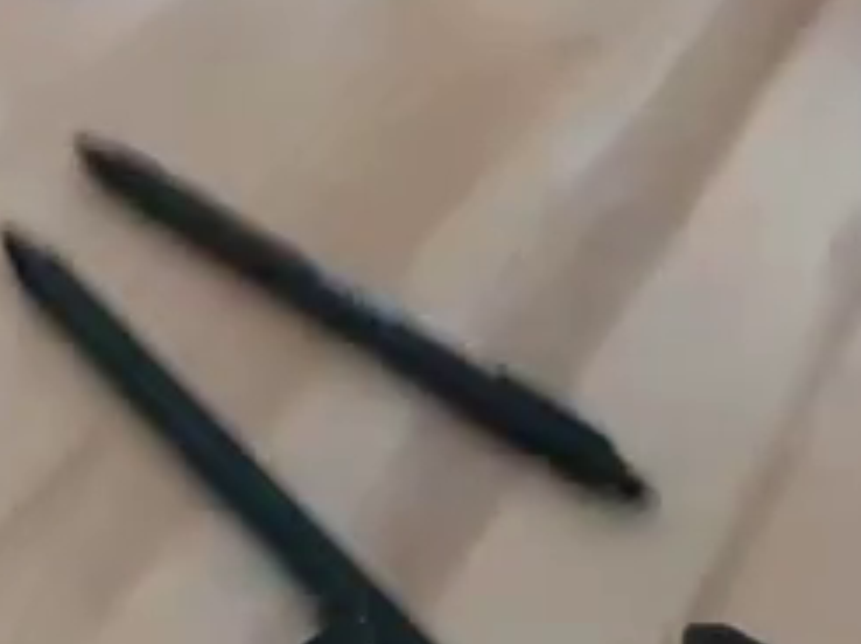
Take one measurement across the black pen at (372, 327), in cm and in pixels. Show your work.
True size ≈ 14.5 cm
Endpoints: (79, 151), (649, 493)
Size in the image = sqrt((649 - 79)^2 + (493 - 151)^2) = 665 px
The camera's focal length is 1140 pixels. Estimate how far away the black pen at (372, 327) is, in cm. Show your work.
Depth = focal length * true size / size in the image = 1140 * 14.5 / 665 = 24.9 cm
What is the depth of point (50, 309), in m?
0.229
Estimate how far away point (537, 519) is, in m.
0.223
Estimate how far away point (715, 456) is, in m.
0.238
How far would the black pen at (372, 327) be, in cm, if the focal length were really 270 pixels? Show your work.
Depth = focal length * true size / size in the image = 270 * 14.5 / 665 = 5.9 cm
